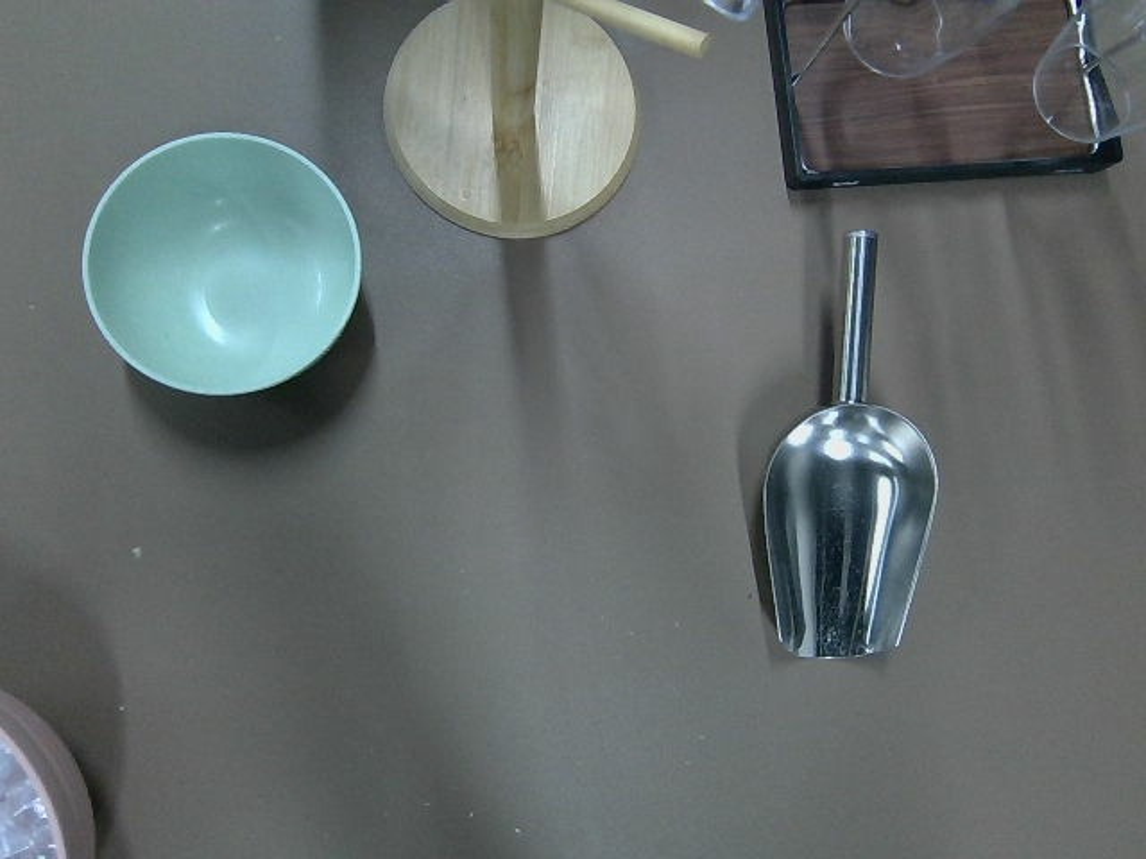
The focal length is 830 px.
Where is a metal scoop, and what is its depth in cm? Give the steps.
Position in the image: (853, 478)
Edge pixels: (851, 233), (851, 655)
Apparent span = 655 - 233 = 422 px
Physical span ~ 23.3 cm
Distance from the camera = focal length * physical span / apparent span = 830 * 23.3 / 422 = 45.8 cm
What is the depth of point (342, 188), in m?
0.478
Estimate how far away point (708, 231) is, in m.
0.496
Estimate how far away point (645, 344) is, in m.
0.485
